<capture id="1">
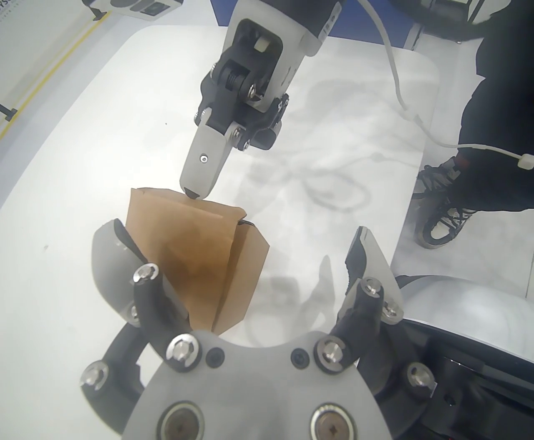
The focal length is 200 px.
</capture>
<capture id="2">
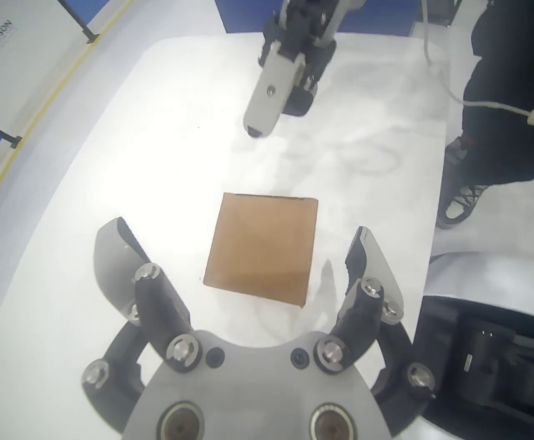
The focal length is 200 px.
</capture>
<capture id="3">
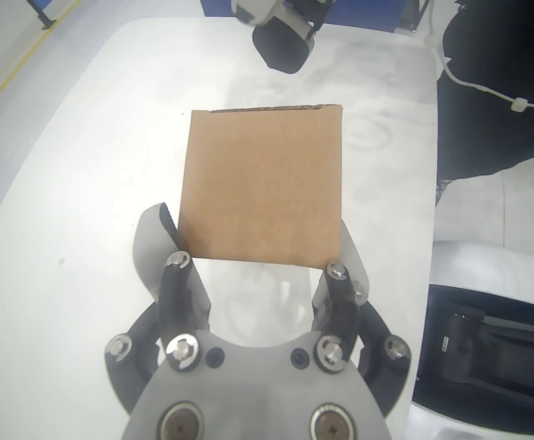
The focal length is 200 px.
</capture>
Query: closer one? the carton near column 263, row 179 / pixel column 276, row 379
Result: Between the carton near column 263, row 179 and pixel column 276, row 379, the one closer to the camera is pixel column 276, row 379.
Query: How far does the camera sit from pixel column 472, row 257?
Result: Pixel column 472, row 257 sits 48.7 centimetres from the camera.
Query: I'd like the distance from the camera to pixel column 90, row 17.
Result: Seen from the camera, pixel column 90, row 17 lies at a depth of 169.0 centimetres.
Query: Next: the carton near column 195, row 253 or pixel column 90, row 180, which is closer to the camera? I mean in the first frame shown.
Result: Comparing the carton near column 195, row 253 with pixel column 90, row 180, the nearer to the camera is the carton near column 195, row 253.
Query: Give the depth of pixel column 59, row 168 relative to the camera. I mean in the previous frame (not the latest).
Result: The distance between the lens and pixel column 59, row 168 is 155.0 centimetres.
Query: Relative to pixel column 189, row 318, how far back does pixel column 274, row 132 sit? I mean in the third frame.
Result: Relative to the camera, pixel column 274, row 132 is deeper than pixel column 189, row 318 by 4.1 centimetres.
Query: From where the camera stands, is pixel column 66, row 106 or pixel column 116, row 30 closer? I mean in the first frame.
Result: Between pixel column 66, row 106 and pixel column 116, row 30, the one that comes first in depth is pixel column 66, row 106.
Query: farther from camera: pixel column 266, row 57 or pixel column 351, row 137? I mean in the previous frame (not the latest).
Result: Of pixel column 266, row 57 and pixel column 351, row 137, the one with the larger depth is pixel column 351, row 137.
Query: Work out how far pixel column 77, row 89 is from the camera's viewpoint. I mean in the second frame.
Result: The range from the camera to pixel column 77, row 89 is 184.5 centimetres.
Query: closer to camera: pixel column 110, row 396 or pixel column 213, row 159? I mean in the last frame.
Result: In the depth comparison of pixel column 110, row 396 and pixel column 213, row 159, the closer one is pixel column 213, row 159.
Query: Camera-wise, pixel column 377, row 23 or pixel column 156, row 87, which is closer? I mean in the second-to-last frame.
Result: Comparing how far pixel column 377, row 23 and pixel column 156, row 87 are from the camera, the nearer is pixel column 377, row 23.
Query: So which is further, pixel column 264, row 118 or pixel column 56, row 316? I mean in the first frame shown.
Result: Of pixel column 264, row 118 and pixel column 56, row 316, the more remote from the camera is pixel column 56, row 316.
